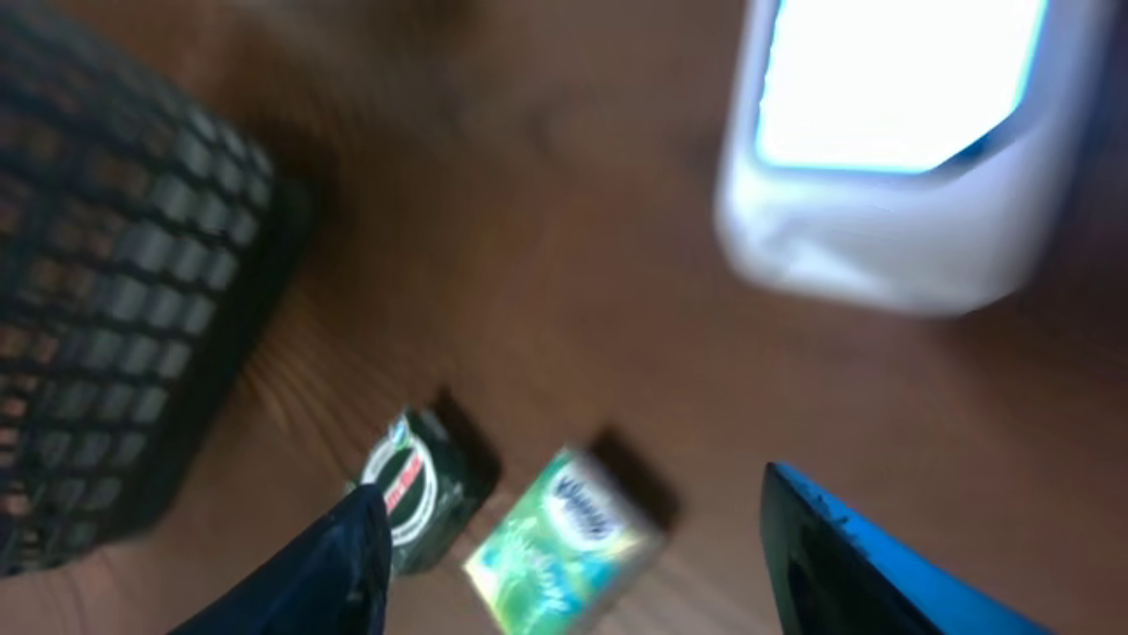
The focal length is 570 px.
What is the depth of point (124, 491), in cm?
40.6
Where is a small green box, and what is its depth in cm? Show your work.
Position in the image: (573, 540)
Endpoints: (511, 510), (605, 599)
Span in pixels = sqrt((605 - 511)^2 + (599 - 510)^2) = 129 px
Actual span ≈ 5.2 cm
Depth = focal length * actual span / span in pixels = 570 * 5.2 / 129 = 23.0 cm
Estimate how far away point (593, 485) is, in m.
0.24
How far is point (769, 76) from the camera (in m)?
0.19
